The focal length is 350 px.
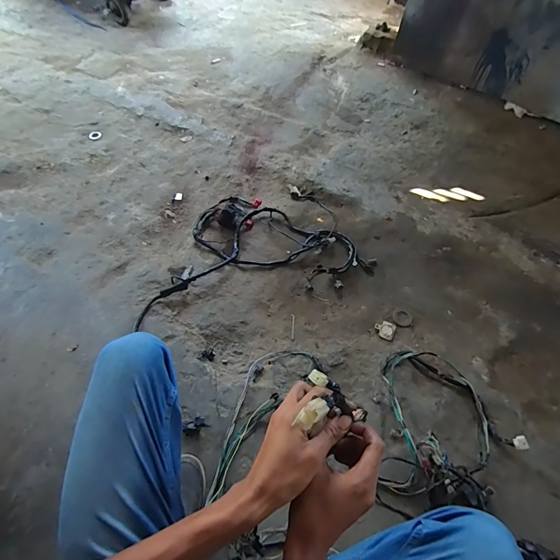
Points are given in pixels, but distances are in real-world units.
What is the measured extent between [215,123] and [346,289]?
89.9cm

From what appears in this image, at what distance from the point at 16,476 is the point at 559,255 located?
1.571 m

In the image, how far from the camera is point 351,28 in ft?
6.152

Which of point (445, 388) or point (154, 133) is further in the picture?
point (154, 133)

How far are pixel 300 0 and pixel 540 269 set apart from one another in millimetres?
1977

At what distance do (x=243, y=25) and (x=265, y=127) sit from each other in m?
0.851

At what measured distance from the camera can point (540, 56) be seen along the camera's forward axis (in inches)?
51.50

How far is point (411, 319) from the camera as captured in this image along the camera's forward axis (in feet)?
3.173

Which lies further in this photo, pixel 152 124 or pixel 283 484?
pixel 152 124

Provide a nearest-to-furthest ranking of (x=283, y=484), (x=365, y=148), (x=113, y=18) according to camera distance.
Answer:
(x=283, y=484) < (x=365, y=148) < (x=113, y=18)

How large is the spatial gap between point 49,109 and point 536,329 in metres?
1.942

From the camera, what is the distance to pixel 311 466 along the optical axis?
38.2 centimetres

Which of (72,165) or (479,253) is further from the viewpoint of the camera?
(72,165)

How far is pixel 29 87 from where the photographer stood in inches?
58.99

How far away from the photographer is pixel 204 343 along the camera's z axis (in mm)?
922

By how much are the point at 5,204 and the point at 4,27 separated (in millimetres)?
1304

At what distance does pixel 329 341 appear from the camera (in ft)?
3.078

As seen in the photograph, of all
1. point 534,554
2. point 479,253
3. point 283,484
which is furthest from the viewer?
point 479,253

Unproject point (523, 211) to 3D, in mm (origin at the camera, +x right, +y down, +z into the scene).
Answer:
(822, -232, 1176)

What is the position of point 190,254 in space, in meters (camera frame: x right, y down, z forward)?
(-0.277, -0.079, 1.080)

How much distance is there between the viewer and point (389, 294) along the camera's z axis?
3.335 ft

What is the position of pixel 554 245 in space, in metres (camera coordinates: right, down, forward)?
(0.883, -0.111, 1.124)

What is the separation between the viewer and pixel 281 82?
1.621 metres
